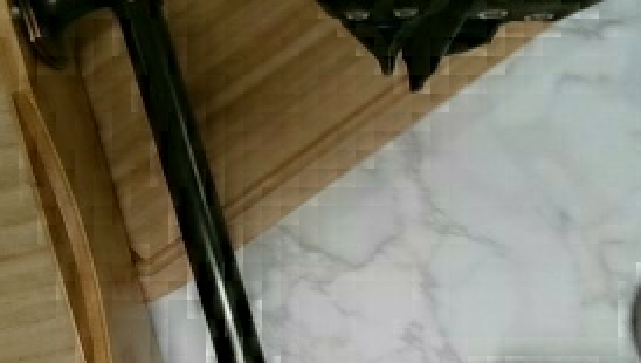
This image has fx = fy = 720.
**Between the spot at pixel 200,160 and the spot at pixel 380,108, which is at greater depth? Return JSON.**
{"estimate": "spot at pixel 380,108"}

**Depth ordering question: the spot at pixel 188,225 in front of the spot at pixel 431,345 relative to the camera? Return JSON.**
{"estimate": true}

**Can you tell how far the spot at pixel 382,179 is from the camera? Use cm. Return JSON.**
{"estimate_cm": 42.3}

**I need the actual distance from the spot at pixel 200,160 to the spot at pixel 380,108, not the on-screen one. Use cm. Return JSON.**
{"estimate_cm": 12.8}

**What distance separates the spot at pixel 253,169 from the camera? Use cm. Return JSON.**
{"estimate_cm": 40.6}

